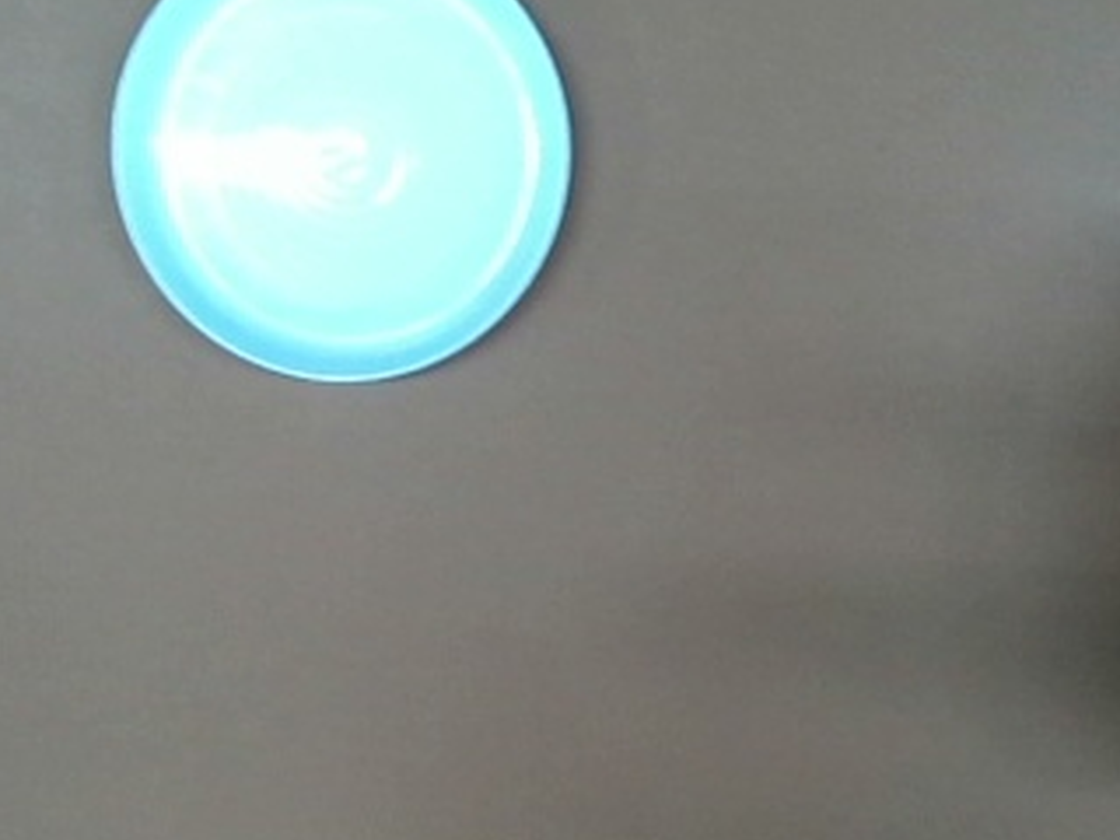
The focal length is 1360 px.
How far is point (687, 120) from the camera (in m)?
0.561
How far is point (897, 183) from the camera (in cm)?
56.3
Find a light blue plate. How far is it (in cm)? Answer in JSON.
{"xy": [344, 120], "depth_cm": 55.9}
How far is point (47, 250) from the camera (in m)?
0.576
